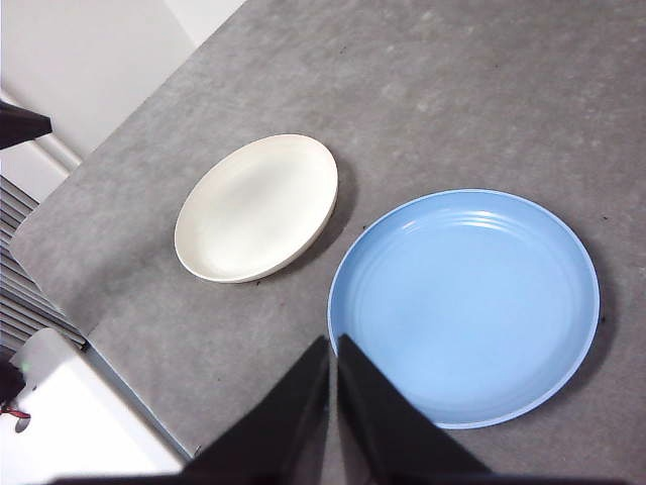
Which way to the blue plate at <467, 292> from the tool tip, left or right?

Right.

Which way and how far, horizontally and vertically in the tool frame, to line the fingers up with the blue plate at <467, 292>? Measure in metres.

Right 0.108 m; down 0.097 m.

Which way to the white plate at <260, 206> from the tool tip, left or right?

Left.

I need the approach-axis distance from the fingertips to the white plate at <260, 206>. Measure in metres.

Approx. 0.399 m.

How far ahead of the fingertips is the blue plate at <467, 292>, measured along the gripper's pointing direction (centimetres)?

Approx. 21.9 cm.

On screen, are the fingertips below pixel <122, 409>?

No.

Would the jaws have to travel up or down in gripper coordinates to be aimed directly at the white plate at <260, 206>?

Down.

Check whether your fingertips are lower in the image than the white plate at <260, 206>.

Yes.

